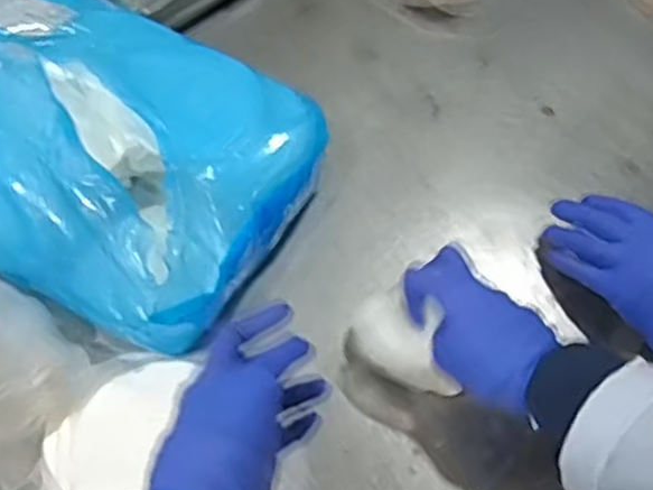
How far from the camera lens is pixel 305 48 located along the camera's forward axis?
80.1 cm

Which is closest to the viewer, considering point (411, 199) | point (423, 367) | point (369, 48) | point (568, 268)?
point (423, 367)

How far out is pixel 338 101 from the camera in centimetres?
77.4

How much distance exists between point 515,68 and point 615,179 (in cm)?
15.9

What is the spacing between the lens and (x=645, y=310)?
23.73 inches

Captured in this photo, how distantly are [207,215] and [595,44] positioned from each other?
46.2 centimetres

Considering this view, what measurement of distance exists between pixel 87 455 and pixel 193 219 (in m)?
0.186

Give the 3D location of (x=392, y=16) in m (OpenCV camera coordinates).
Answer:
(0.069, -0.238, 0.816)

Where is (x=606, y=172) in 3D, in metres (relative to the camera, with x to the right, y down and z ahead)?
(0.266, -0.069, 0.733)

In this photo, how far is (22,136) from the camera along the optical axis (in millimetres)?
616

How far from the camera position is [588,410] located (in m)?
0.477

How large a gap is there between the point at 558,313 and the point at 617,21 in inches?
14.03

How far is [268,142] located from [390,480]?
0.285 m

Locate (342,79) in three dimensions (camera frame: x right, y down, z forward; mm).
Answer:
(16, -166, 788)

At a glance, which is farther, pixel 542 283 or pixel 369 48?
pixel 369 48

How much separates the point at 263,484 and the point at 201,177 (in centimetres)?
27.5

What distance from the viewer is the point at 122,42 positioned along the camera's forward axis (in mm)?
689

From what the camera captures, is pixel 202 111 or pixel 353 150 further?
pixel 353 150

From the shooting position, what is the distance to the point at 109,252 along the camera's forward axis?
0.591m

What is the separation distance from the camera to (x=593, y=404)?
47.6 centimetres

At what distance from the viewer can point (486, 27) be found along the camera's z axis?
803 millimetres

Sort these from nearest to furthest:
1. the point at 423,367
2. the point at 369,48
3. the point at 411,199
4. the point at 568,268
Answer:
the point at 423,367, the point at 568,268, the point at 411,199, the point at 369,48

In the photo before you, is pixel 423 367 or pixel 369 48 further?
pixel 369 48
